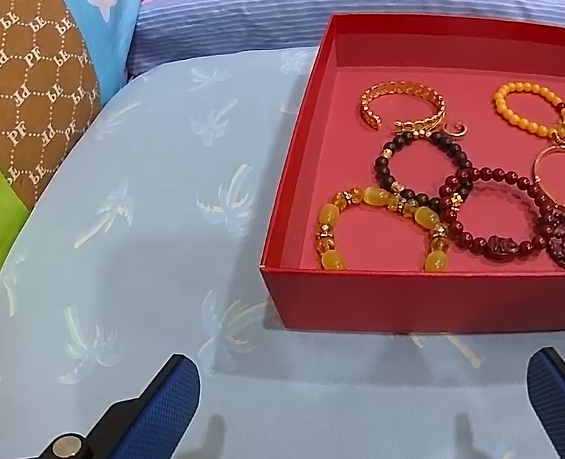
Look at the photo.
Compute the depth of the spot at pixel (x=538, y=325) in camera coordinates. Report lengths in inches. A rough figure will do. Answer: Approximately 6 in.
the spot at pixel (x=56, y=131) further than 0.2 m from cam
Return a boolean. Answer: True
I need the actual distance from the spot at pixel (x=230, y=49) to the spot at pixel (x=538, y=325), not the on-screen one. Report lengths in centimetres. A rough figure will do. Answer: Somewhere around 40 cm.
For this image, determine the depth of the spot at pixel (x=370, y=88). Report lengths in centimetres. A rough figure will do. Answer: Approximately 29 cm.
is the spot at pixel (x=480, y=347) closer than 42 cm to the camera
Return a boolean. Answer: True
